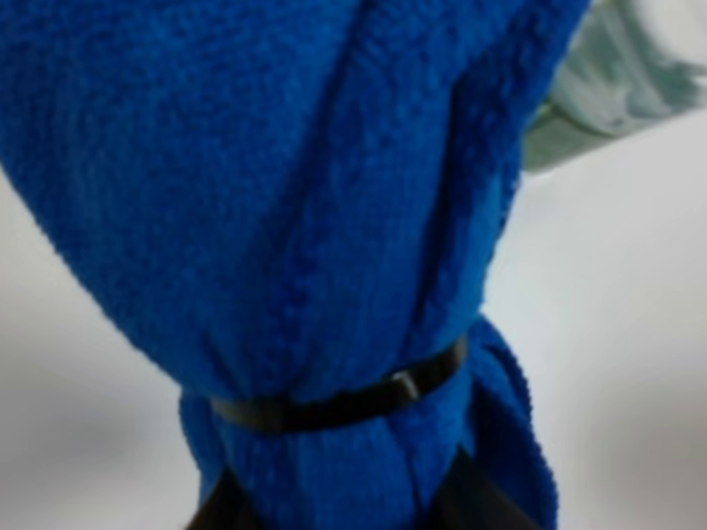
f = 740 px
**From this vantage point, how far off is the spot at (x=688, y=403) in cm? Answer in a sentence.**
The depth is 30.9 cm.

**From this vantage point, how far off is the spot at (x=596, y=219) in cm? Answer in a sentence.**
The depth is 30.6 cm.

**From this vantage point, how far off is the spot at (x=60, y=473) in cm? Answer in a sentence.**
The depth is 25.2 cm.

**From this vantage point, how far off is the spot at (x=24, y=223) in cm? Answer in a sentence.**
The depth is 25.5 cm.

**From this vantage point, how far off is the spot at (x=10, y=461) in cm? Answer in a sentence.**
The depth is 24.9 cm.

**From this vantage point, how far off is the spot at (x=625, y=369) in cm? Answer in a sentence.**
The depth is 30.4 cm.

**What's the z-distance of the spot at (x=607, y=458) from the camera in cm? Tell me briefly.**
Estimated at 29.8 cm.

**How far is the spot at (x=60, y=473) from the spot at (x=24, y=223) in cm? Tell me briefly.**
8.5 cm

